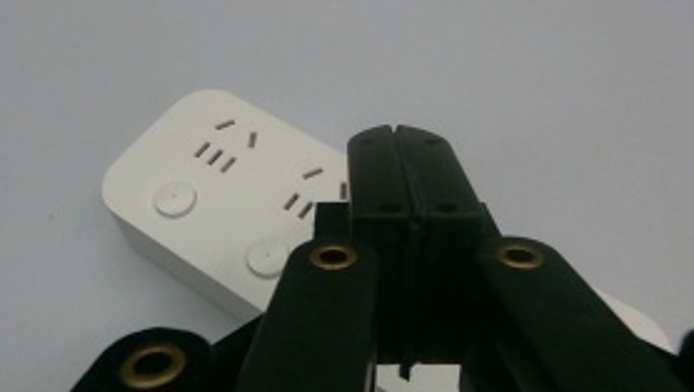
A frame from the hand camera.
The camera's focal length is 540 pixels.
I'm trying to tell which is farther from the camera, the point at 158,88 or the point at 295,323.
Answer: the point at 158,88
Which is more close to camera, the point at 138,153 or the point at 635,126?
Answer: the point at 138,153
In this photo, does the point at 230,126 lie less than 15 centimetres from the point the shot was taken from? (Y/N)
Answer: N
